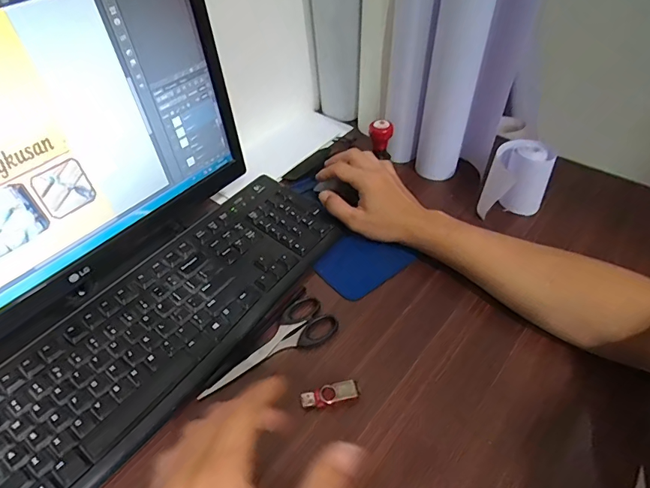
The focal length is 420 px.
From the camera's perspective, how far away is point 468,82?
1.748ft

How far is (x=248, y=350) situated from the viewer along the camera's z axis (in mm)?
430

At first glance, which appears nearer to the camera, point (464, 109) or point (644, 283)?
point (644, 283)

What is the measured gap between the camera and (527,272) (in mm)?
430

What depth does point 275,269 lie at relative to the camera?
48.7cm

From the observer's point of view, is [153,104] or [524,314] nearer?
[153,104]

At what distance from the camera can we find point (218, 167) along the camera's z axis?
48.9 centimetres

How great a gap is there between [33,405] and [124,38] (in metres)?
0.328

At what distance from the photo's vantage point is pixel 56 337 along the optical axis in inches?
16.23

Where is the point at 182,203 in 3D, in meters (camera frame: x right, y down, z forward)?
(-0.201, -0.057, 0.590)

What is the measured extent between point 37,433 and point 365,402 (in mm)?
286

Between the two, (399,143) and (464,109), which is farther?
(399,143)

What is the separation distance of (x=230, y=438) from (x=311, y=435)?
0.154 m

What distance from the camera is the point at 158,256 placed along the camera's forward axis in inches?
19.10

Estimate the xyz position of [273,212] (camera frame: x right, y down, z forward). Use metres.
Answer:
(-0.066, -0.041, 0.540)

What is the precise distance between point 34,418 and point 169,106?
306 millimetres

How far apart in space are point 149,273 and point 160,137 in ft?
0.503

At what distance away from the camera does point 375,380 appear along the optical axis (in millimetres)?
403

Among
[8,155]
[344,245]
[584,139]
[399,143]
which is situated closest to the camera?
[8,155]

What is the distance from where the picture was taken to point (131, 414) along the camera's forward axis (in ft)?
1.231

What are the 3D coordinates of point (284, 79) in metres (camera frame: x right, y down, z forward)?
(-0.072, -0.289, 0.741)

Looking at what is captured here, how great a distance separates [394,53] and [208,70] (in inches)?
10.56

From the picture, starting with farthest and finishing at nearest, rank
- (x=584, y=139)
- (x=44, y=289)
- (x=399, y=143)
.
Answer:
1. (x=584, y=139)
2. (x=399, y=143)
3. (x=44, y=289)
